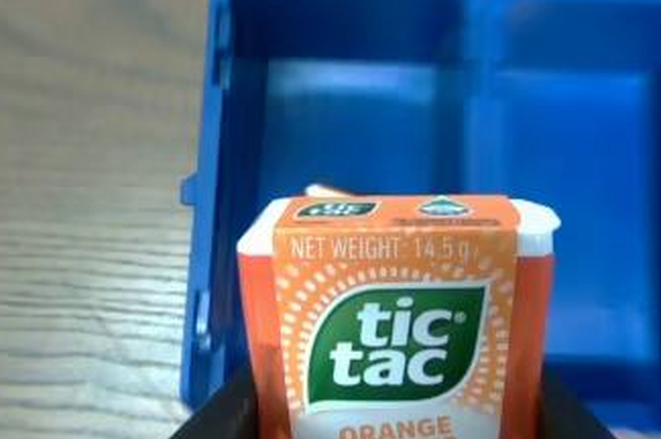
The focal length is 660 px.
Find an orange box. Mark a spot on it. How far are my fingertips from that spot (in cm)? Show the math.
Where the fingertips would meet: at (386, 408), depth: about 9.6 cm
Orange box: at (395, 283), depth: about 6.9 cm
Forward = object depth - fingertip depth = 6.9 - 9.6 = -2.7 cm
Right of the fingertips: about 0.1 cm
Down from the fingertips: about -2.3 cm
Straight-line distance = sqrt(forward^2 + right^2 + down^2) = sqrt((-2.7)^2 + 0.1^2 + (-2.3)^2) = 3.5 cm
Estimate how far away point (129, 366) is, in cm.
29.1
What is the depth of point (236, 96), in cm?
24.8
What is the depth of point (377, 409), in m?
0.07
